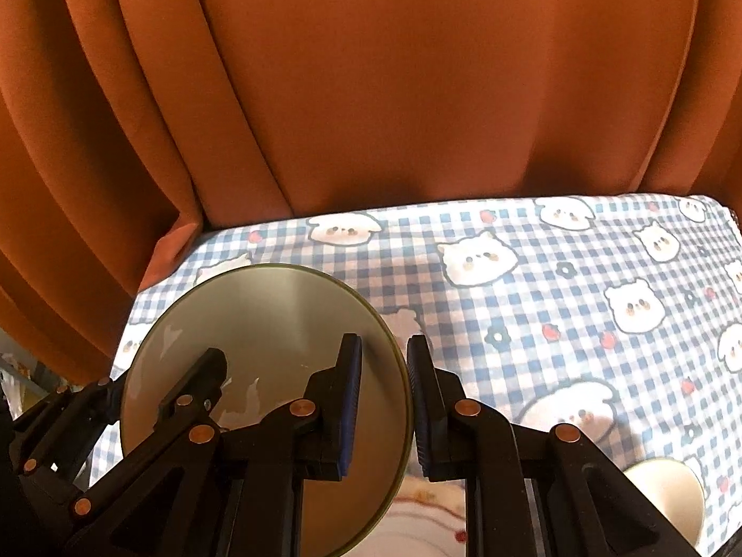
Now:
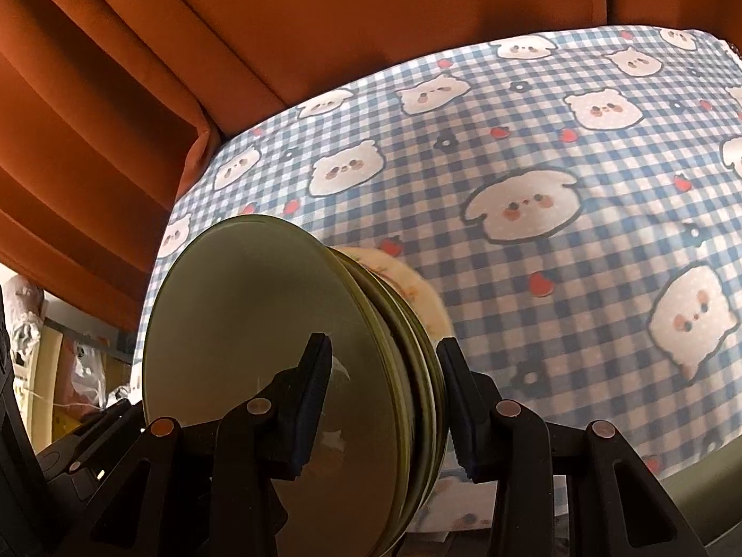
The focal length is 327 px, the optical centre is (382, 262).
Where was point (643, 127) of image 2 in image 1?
[664, 328]
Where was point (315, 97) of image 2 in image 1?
[331, 215]
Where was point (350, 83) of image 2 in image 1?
[377, 210]
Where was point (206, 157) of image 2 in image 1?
[184, 250]
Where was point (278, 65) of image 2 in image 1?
[303, 167]
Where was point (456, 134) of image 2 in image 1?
[508, 326]
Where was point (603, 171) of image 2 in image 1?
[633, 382]
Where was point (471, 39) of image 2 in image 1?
[515, 191]
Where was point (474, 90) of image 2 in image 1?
[522, 265]
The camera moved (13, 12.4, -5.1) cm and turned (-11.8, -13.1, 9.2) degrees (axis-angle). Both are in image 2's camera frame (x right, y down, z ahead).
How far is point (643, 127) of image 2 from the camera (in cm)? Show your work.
Same point in image 1: (664, 328)
Lens distortion: too large to triangulate
Estimated depth ≈ 26.5 cm
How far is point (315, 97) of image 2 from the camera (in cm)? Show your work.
Same point in image 1: (331, 215)
Lens distortion: too large to triangulate
Estimated depth ≈ 50.4 cm
